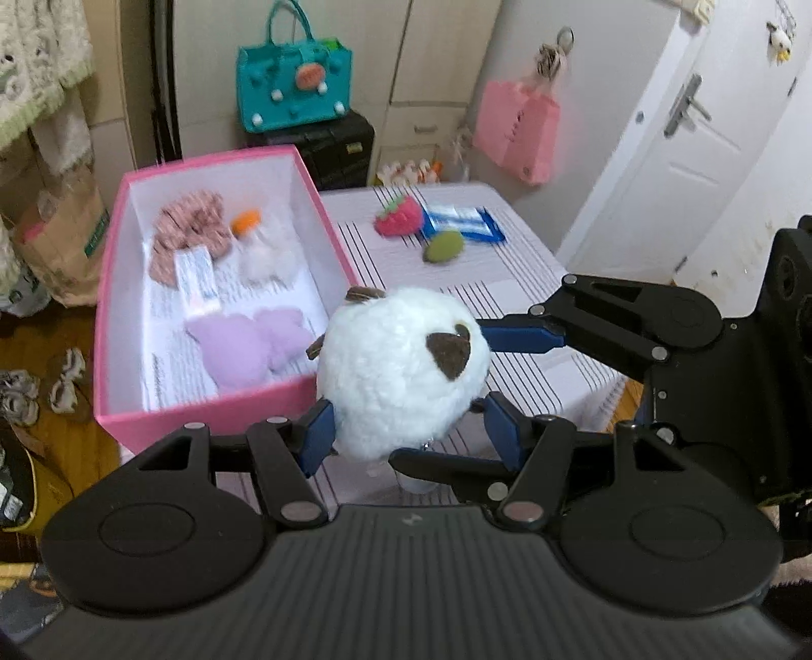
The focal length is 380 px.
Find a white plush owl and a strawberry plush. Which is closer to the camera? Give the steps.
White plush owl: pixel (400, 371), depth ≈ 13.9 cm
Strawberry plush: pixel (400, 218), depth ≈ 47.4 cm
Depths: 13.9 < 47.4
Closer: white plush owl
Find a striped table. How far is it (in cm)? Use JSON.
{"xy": [512, 284], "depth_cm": 49.0}
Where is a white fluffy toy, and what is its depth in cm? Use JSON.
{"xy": [263, 254], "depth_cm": 36.9}
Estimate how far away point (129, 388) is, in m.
0.242
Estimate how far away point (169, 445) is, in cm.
8.1
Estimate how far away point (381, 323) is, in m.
0.146
